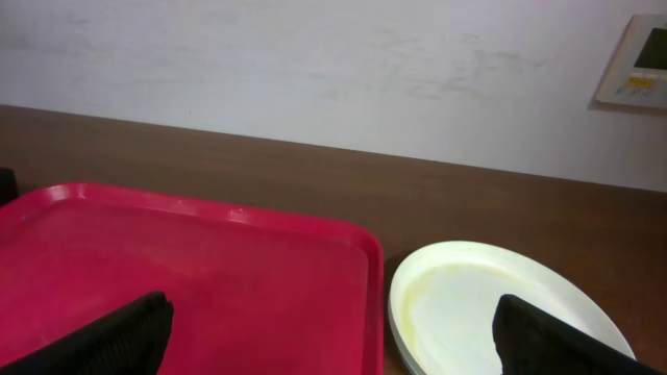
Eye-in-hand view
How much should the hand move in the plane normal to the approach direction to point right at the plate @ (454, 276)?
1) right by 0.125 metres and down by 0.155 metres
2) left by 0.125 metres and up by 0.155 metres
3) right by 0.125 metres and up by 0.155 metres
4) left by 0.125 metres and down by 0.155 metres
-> 1
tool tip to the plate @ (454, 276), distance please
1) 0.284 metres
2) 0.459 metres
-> 1
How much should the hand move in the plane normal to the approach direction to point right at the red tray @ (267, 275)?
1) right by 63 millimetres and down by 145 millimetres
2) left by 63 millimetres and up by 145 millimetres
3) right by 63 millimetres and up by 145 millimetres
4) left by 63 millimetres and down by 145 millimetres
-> 4
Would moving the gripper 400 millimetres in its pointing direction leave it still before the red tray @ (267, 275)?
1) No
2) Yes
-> 1
